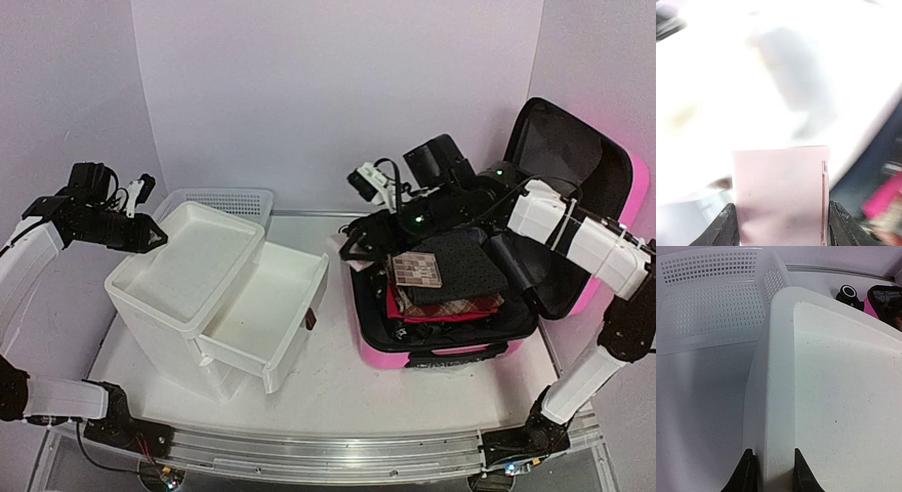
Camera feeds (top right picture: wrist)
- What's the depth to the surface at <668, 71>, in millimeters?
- Approx. 289 mm.
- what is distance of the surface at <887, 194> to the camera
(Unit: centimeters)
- Approx. 23.3 cm.
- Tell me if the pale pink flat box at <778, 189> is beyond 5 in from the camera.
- No.
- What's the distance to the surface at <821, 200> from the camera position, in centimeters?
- Approx. 8.8 cm.
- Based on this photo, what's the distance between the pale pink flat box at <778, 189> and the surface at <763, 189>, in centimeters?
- Approx. 0.8 cm.
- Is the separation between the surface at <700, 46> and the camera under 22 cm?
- No.
